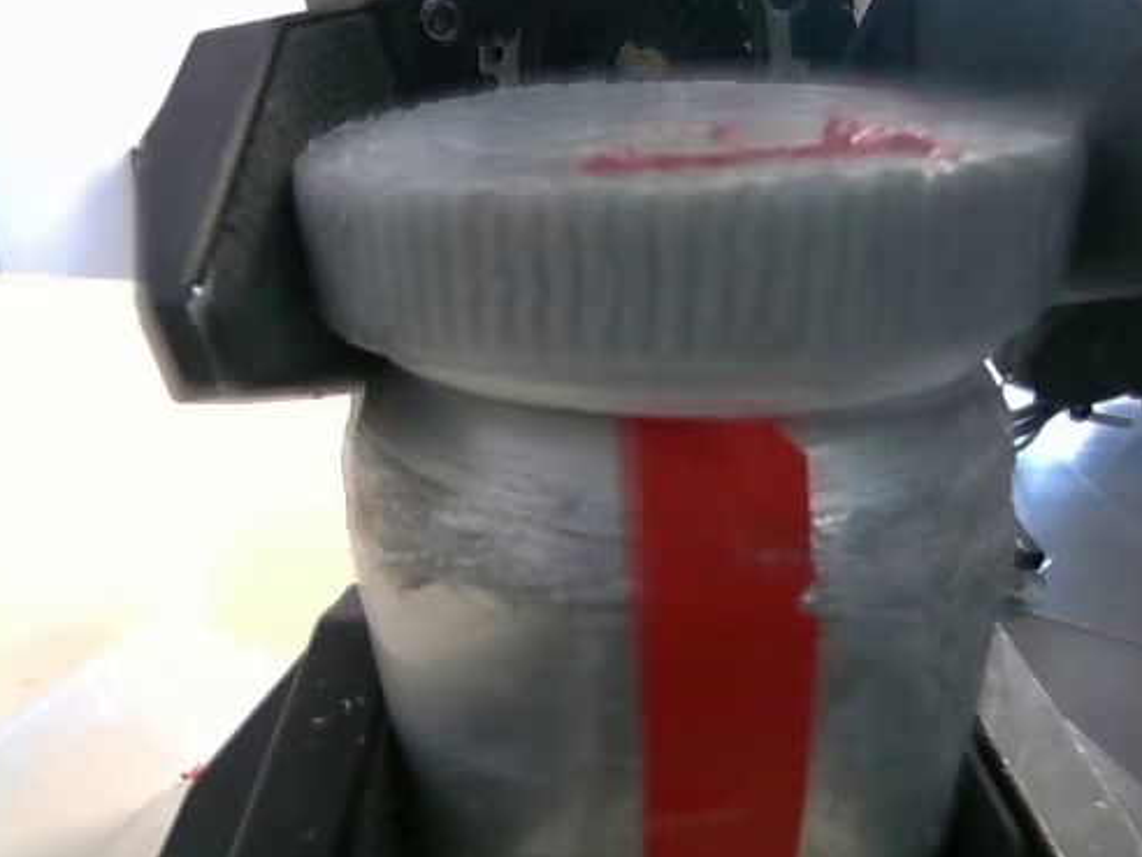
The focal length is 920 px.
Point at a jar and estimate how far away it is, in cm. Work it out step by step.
Pixel: (720, 742)
Endpoints: (358, 584), (1001, 584)
Size in the image = 1001 − 358 = 643 px
True size ≈ 4.2 cm
Depth = focal length × true size / size in the image = 920 × 4.2 / 643 = 6.0 cm
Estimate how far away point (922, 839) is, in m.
0.062
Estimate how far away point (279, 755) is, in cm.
6.4
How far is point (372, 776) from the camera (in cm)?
6.3
